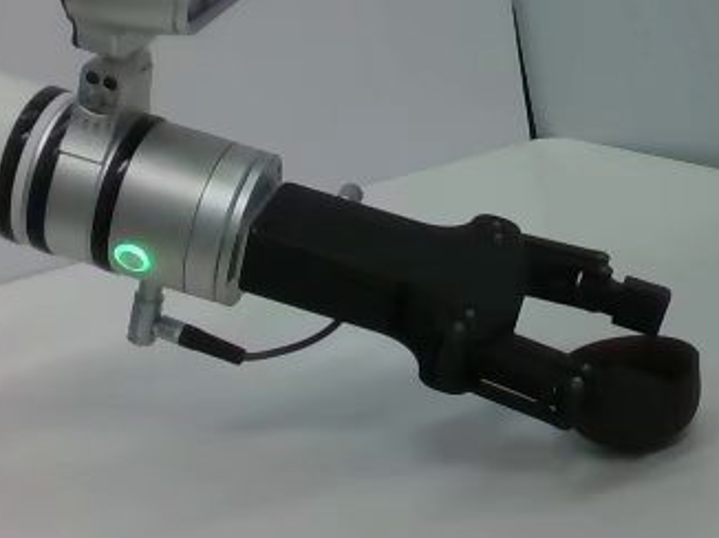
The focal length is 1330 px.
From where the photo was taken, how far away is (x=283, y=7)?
2.885ft

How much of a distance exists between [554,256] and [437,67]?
1.513 ft

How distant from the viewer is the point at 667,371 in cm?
47.2

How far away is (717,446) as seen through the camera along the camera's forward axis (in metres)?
0.459

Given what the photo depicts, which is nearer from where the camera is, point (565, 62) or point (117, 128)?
point (117, 128)

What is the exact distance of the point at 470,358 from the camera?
0.443 metres

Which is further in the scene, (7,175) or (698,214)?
(698,214)

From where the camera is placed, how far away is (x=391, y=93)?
92.4cm

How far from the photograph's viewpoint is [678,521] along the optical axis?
41.8 cm

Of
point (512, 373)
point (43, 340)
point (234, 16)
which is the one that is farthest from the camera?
point (234, 16)

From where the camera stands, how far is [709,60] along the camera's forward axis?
79.4 cm

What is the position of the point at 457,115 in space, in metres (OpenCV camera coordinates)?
(0.070, -0.110, 0.948)

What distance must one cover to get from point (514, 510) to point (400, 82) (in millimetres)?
525

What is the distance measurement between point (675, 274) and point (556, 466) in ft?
0.658

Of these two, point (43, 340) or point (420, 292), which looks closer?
point (420, 292)

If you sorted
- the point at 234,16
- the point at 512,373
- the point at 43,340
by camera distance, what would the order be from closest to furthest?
the point at 512,373, the point at 43,340, the point at 234,16

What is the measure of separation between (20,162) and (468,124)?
1.793ft

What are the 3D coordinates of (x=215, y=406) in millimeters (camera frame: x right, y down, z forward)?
(-61, 59, 583)

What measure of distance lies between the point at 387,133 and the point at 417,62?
5.4 cm

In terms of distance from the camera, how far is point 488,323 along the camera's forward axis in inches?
17.44

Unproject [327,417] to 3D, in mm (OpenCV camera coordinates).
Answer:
(-13, 61, 550)

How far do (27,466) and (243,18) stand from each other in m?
0.397

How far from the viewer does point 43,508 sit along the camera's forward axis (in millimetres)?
518
